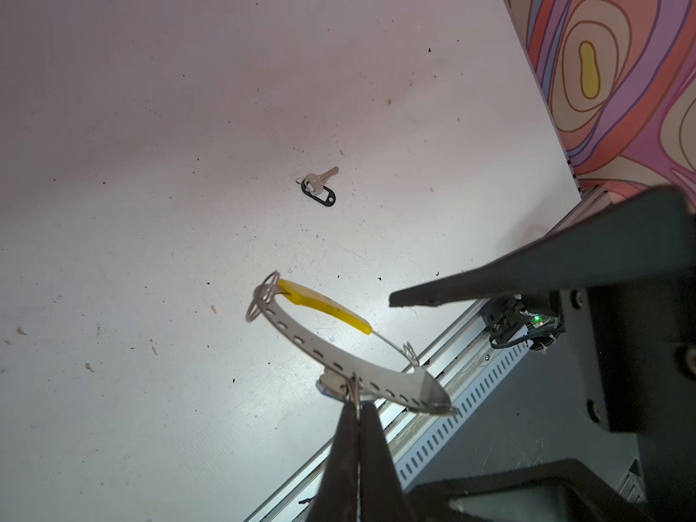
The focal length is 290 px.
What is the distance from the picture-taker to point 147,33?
328 mm

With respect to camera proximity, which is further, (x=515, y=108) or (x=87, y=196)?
(x=515, y=108)

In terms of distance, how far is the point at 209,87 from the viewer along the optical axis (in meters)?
0.348

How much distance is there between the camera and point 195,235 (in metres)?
0.340

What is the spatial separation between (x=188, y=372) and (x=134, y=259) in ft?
0.423

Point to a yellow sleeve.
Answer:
[325,307]

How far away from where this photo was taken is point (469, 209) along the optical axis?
0.475 m

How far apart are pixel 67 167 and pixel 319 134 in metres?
0.270

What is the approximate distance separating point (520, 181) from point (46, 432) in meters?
0.702

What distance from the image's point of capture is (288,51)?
380 millimetres

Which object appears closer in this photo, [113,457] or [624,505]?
[624,505]

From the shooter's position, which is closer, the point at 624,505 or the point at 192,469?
the point at 624,505

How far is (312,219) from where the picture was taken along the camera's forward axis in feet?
1.268

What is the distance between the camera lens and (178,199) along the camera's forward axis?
1.098ft

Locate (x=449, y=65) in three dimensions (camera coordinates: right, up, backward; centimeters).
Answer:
(16.7, 29.9, -46.8)

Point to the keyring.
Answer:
(346,359)

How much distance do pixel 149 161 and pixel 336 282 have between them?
9.85 inches

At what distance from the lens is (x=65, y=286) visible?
300mm

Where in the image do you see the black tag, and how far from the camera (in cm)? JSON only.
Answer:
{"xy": [318, 190], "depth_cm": 38.7}

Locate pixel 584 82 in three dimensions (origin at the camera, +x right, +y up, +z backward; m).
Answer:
(0.452, 0.319, -0.537)
